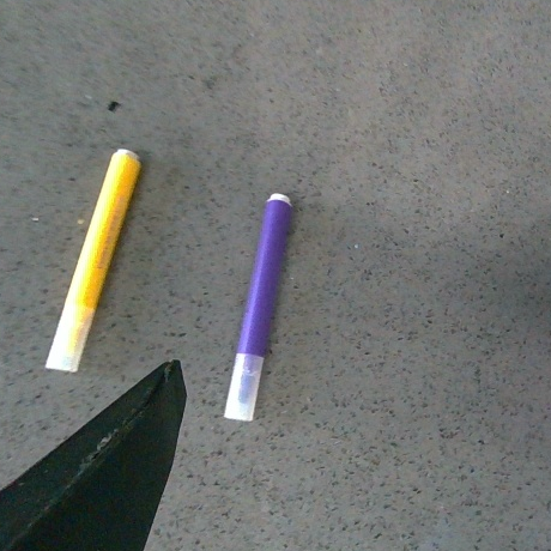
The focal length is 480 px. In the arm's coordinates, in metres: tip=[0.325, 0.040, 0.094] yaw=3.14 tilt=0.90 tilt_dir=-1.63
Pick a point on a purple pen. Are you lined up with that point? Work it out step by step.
Purple pen: pixel (261, 298)
Where the gripper would land if it went straight down: (313, 429)
Error right in the image ≈ -0.033 m
Error up in the image ≈ 0.070 m
Image right, in the arm's axes = (cos(yaw), sin(yaw)) = (cos(3.14), sin(3.14)) = (-1.000, 0.002)
Image up, in the arm's axes = (-sin(yaw), cos(yaw)) = (-0.002, -1.000)
Move = error right × image right + error up × image up = -0.033 × (-1.000, 0.002) + 0.070 × (-0.002, -1.000) = (0.033, -0.070) m
New position = tip + move = (0.325, 0.040) + (0.033, -0.070) = (0.358, -0.030) m
Distance to move = √(0.033² + (-0.070)²) = 0.077 m
Lined up (within 0.02 m)? 0.077 ≥ 0.02, so no
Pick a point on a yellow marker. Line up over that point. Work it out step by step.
Yellow marker: pixel (107, 220)
Where the gripper would land if it went straight down: (313, 429)
Error right in the image ≈ -0.123 m
Error up in the image ≈ 0.110 m
Image right, in the arm's axes = (cos(yaw), sin(yaw)) = (cos(3.14), sin(3.14)) = (-1.000, 0.002)
Image up, in the arm's axes = (-sin(yaw), cos(yaw)) = (-0.002, -1.000)
Move = error right × image right + error up × image up = -0.123 × (-1.000, 0.002) + 0.110 × (-0.002, -1.000) = (0.123, -0.110) m
New position = tip + move = (0.325, 0.040) + (0.123, -0.110) = (0.448, -0.070) m
Distance to move = √(0.123² + (-0.110)²) = 0.165 m
Lined up before moving (within 0.02 m)? 0.165 ≥ 0.02, so no
